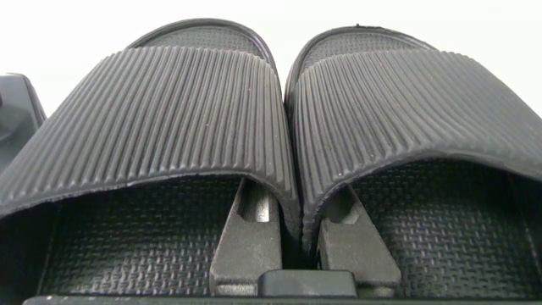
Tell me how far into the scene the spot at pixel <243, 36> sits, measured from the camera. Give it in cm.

15.4 cm.

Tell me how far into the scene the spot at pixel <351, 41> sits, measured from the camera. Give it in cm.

16.0 cm.

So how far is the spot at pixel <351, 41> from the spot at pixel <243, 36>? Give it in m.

0.062 m.

